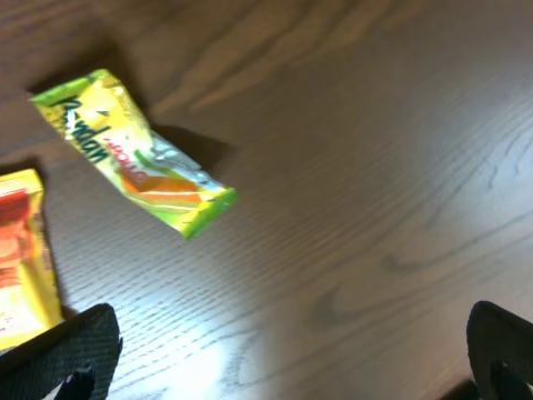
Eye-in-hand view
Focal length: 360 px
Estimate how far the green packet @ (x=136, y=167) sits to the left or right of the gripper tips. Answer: left: 92mm
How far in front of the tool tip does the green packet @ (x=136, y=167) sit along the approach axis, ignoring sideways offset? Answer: about 133mm
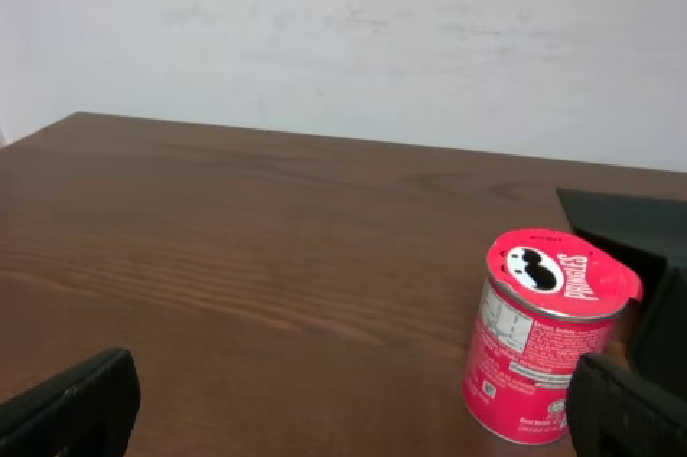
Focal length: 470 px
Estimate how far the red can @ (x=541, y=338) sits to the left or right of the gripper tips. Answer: right: 93mm
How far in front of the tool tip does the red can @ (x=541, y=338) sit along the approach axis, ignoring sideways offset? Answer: about 104mm
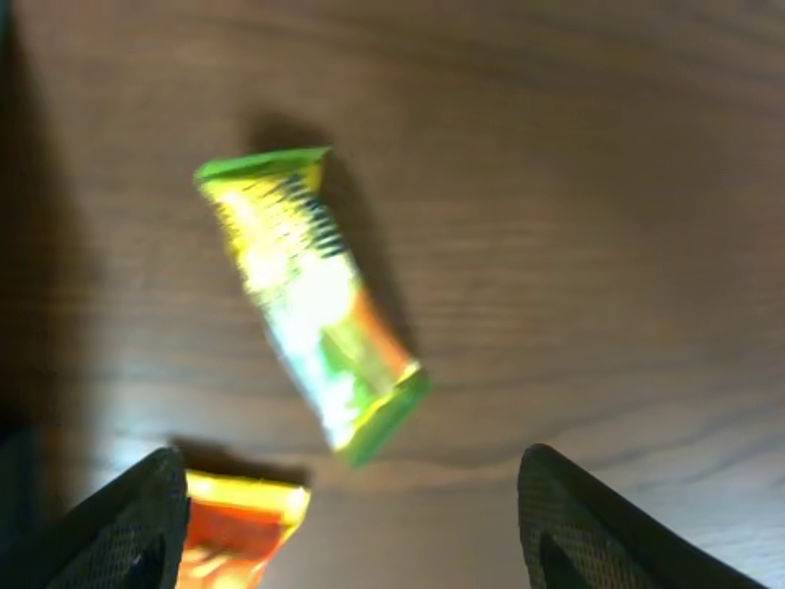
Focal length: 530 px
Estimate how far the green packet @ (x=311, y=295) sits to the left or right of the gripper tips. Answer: left: 12mm
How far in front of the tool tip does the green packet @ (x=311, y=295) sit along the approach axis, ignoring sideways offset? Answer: about 99mm
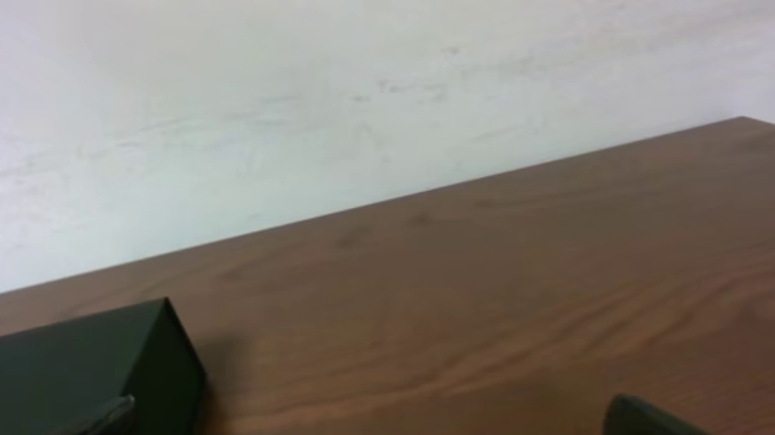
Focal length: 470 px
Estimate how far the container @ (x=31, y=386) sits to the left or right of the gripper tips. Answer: left: 207mm
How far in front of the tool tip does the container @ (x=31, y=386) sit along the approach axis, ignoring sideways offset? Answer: about 155mm
